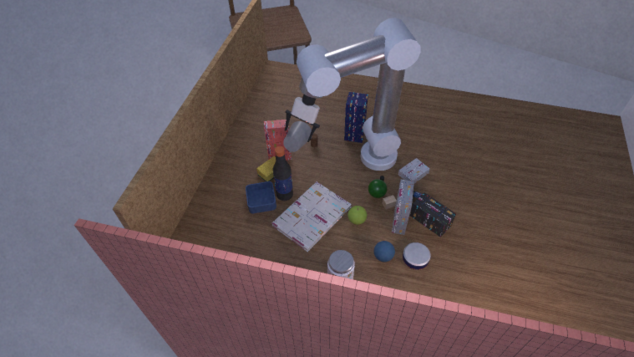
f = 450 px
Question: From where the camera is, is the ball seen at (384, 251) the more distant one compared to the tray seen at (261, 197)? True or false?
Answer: False

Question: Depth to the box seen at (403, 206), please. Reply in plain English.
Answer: Somewhere near 1.38m.

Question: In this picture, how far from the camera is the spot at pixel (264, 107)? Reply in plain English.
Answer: About 1.90m from the camera.

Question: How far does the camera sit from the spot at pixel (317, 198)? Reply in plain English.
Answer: The spot at pixel (317, 198) sits about 1.58m away.

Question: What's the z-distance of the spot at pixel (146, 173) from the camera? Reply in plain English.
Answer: It's 1.29m away.

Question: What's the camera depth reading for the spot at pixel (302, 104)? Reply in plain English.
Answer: About 1.42m from the camera.

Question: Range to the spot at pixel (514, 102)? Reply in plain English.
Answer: 1.90m or so.

